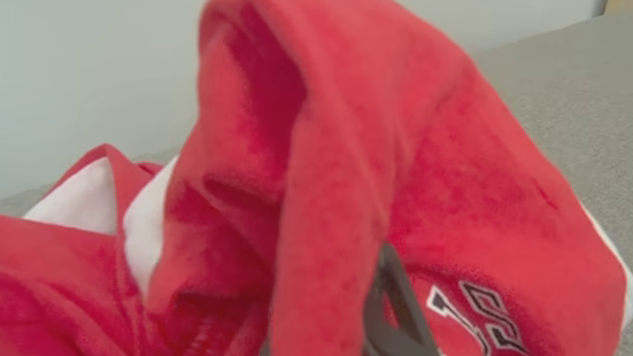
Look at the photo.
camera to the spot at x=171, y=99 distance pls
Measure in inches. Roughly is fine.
20 in
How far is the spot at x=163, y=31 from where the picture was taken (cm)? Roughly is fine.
48 cm
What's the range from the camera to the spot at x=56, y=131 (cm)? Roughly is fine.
46 cm
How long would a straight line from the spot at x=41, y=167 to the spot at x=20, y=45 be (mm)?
96 mm
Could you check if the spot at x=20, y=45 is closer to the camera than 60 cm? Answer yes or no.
Yes
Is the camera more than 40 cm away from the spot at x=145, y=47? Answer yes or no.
Yes
